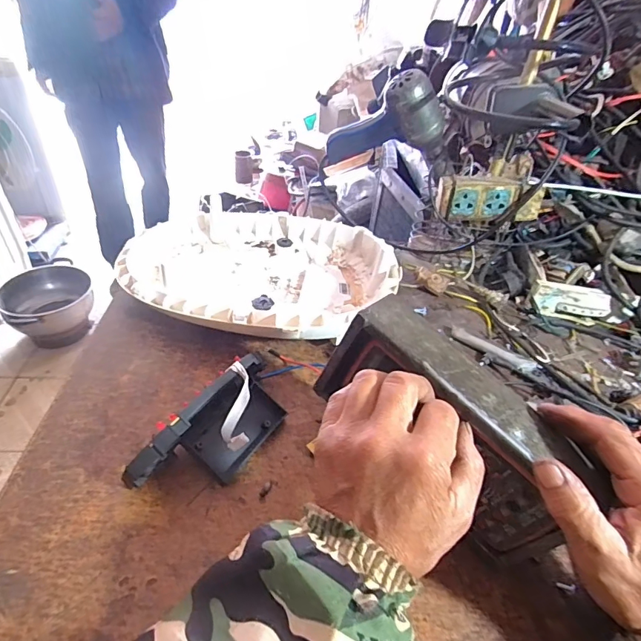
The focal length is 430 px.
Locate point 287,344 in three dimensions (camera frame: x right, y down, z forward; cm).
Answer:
(-4.1, 2.9, 51.6)

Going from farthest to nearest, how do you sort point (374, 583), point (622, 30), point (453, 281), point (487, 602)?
point (622, 30)
point (453, 281)
point (487, 602)
point (374, 583)

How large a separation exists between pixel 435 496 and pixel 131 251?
0.46 meters

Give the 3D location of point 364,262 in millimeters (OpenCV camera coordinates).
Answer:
(62, -83, 629)

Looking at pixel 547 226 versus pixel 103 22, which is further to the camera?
pixel 103 22

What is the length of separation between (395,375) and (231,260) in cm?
39.7

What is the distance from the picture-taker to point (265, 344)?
507 mm

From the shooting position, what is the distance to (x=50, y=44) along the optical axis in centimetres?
153.6

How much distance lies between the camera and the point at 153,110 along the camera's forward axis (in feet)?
5.86

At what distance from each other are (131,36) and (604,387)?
187.6cm

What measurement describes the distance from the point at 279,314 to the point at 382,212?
2.710 ft

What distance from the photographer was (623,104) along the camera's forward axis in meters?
0.83

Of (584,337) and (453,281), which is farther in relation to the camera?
(453,281)

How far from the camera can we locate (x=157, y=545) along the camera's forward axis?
1.055ft

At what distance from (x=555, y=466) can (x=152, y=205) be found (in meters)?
2.14

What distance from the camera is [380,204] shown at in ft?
4.21

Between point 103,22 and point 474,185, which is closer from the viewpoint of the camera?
point 474,185

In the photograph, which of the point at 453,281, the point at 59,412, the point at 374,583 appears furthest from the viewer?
the point at 453,281

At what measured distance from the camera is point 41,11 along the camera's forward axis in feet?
4.81

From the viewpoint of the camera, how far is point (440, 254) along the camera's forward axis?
69.4cm

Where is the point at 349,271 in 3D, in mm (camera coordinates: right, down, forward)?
(39, -70, 622)

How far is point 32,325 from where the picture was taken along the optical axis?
147.3 cm

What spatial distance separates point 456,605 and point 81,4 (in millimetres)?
2004
